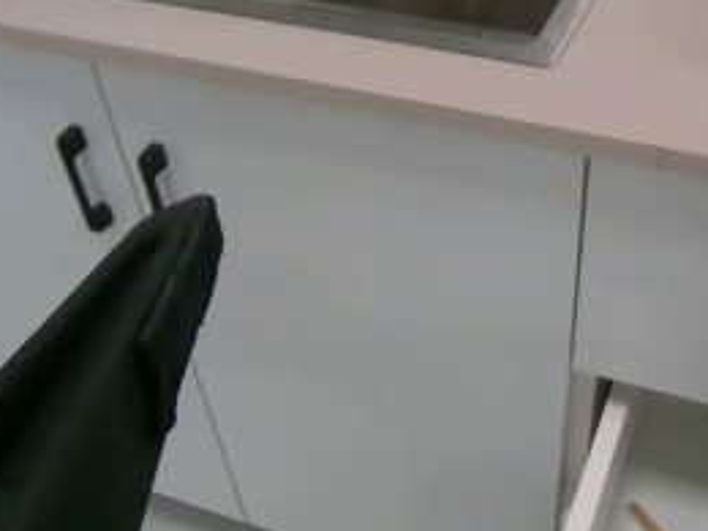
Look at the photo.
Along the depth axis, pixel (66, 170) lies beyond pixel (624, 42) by 14.3cm.
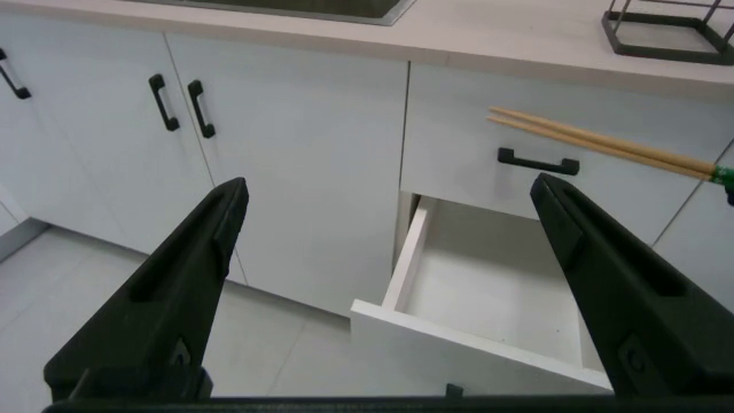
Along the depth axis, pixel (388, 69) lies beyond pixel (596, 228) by 38.3cm.
